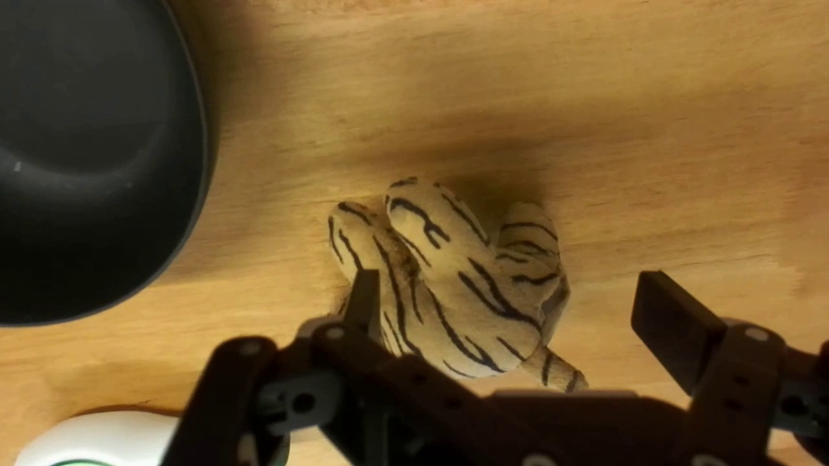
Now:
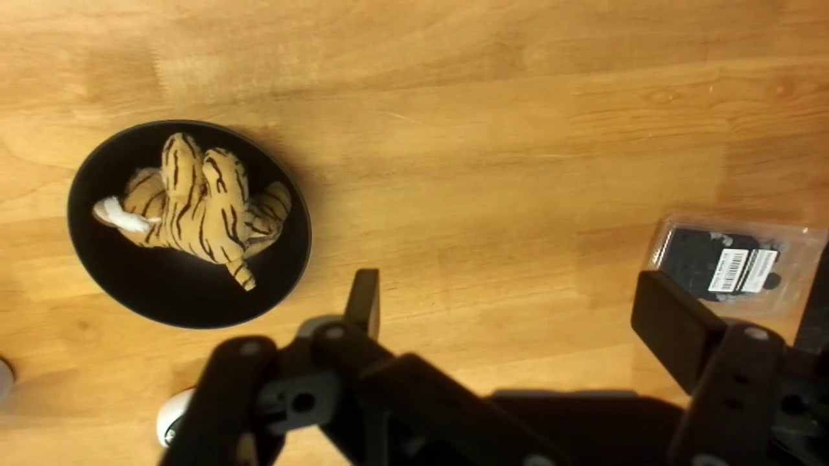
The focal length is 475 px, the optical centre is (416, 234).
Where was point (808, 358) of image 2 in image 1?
on the gripper
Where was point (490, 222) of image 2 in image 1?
[622, 116]
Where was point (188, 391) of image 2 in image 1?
[72, 420]
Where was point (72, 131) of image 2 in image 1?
out of view
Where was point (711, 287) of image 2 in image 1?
out of view
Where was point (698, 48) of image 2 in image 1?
out of view
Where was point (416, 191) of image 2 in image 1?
[469, 42]
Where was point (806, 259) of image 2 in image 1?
out of view
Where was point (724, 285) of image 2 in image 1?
out of view
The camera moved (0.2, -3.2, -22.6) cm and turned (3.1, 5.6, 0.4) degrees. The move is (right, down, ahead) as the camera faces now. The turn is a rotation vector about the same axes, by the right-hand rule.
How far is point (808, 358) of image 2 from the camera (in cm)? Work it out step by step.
Same point in image 1: it moves with the camera, so can't triangulate
Depth ≈ 11.4 cm
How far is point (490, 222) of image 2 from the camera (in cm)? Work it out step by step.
Same point in image 1: (622, 116)
Lens distortion: small
Corrected for the turn = (622, 116) rotated by (-3.1, -5.6, -0.4) degrees = (566, 145)
Parallax in y = 145 − 222 = -77 px
Pixels from centre = 145 − 234 = -89 px
Depth = (focal length × move down − pixels from centre × move ahead) ÷ parallax = (475 × (-3.2) − (-89) × (-22.6)) ÷ (-77) = (-1520 − 2011.4) ÷ (-77) = -3531.4 ÷ (-77) = 45.9 cm
